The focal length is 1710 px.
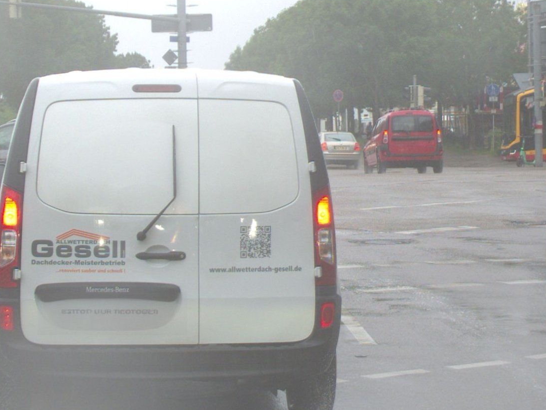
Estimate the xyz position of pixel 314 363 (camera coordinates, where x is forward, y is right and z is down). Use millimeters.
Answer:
(7868, 191, 725)

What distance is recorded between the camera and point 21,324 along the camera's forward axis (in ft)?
25.6

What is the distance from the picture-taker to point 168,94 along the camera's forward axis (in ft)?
25.8

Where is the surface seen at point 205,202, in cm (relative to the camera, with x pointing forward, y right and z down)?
(780, -31, -1)

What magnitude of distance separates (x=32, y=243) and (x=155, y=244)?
0.56 metres

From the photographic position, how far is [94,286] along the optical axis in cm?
778

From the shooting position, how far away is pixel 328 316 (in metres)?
7.94

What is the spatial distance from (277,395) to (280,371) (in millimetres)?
470

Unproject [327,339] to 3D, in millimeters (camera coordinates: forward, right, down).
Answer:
(7922, 252, 618)

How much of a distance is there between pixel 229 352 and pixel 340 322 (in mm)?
541

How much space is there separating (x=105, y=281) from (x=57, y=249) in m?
0.28

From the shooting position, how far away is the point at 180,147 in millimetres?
7815

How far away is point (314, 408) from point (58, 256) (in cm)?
142

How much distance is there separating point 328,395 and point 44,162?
5.56 ft

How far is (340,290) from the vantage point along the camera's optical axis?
7925 millimetres

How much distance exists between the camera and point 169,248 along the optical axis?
782cm

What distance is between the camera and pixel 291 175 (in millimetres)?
7913

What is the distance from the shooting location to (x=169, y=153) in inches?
308
